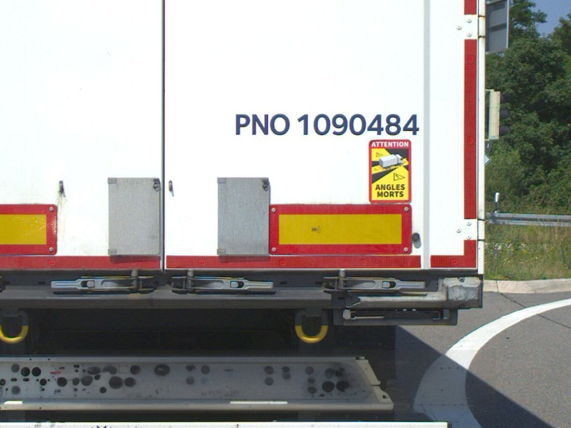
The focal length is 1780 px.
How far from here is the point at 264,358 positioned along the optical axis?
981 centimetres

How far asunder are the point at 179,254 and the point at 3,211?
0.74 metres

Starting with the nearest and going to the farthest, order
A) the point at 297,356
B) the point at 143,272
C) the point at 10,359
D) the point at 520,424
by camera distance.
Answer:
the point at 143,272
the point at 10,359
the point at 297,356
the point at 520,424

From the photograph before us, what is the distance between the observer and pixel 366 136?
7438mm

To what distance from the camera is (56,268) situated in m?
6.94

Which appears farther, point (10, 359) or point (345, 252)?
point (10, 359)

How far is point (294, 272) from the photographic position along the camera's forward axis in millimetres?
6979

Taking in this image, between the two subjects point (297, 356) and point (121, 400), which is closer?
point (121, 400)

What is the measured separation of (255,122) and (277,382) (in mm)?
2835

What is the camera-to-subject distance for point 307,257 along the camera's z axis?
703 cm

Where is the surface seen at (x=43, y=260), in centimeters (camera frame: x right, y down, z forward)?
(-94, 18, 692)

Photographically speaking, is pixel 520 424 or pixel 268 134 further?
pixel 520 424

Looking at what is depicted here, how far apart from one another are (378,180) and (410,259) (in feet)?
1.60

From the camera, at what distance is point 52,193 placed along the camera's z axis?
290 inches

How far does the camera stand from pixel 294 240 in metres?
6.98

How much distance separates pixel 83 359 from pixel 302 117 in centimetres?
270

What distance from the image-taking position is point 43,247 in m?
6.92

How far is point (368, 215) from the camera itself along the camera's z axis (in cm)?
706

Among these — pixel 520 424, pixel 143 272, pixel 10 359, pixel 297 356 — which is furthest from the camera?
pixel 520 424

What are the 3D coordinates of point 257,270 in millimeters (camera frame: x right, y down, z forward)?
(-110, 221, 6966)

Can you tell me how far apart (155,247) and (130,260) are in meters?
0.15

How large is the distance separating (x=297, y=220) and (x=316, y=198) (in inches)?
14.5

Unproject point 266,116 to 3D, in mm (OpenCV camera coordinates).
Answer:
(-77, -391, 7196)
